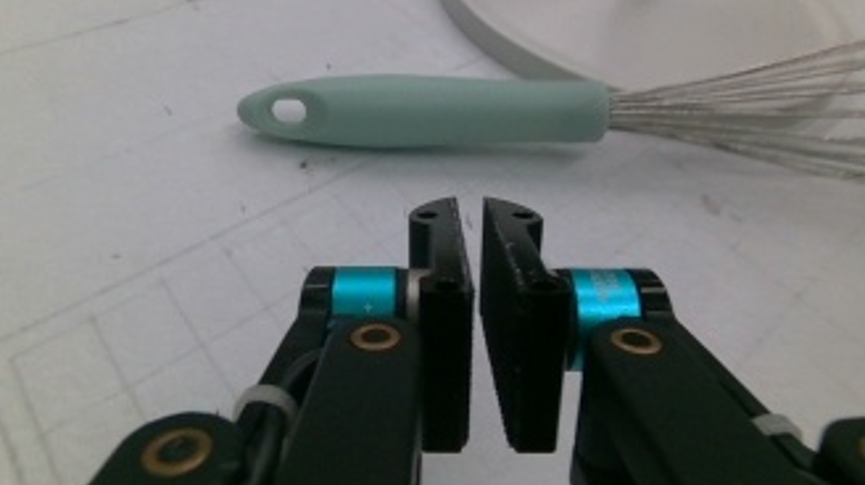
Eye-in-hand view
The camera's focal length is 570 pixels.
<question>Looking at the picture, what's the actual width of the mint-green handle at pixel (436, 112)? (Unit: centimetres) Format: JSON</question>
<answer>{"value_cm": 2.4}</answer>
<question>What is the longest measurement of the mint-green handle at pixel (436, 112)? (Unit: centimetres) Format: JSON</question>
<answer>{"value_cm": 12.9}</answer>
